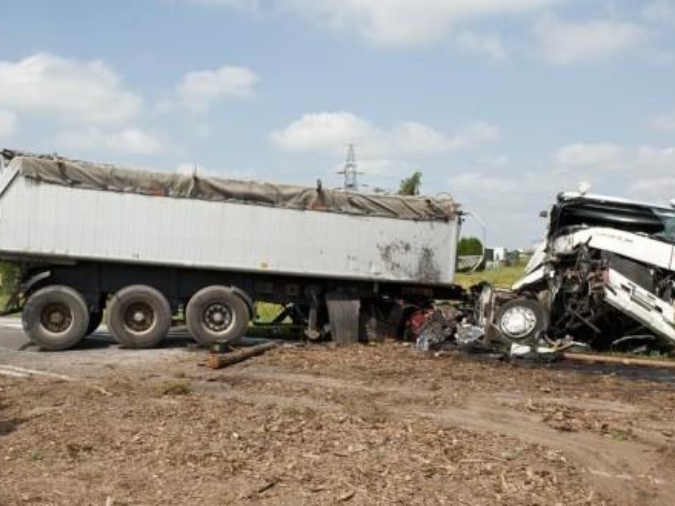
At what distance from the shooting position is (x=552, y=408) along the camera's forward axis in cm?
778

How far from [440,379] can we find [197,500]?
5.22 m

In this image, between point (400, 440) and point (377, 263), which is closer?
point (400, 440)

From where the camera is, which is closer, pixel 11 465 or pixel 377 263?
pixel 11 465

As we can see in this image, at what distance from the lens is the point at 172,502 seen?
4727 mm

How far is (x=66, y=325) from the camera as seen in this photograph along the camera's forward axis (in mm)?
11906

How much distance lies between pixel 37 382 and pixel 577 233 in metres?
8.48

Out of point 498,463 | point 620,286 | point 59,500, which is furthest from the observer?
point 620,286

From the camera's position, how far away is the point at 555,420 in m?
7.19

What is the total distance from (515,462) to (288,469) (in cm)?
167

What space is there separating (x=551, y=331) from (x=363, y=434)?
7.00 metres

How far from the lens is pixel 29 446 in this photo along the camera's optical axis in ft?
19.4

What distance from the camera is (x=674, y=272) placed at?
12.4m

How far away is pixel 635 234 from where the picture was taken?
12487 millimetres

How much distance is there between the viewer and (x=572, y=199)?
42.9 feet

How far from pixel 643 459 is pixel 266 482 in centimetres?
294

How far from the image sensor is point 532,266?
13.3m

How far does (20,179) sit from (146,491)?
788cm

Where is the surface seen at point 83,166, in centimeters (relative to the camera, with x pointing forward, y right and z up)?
(1174, -389, 132)

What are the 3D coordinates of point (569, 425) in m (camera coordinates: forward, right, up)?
(7.00, 2.09, -1.55)

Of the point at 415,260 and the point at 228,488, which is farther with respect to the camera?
the point at 415,260

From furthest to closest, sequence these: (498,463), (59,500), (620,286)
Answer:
(620,286)
(498,463)
(59,500)

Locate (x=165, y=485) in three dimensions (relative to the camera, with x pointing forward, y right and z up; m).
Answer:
(5.03, -1.13, -1.52)
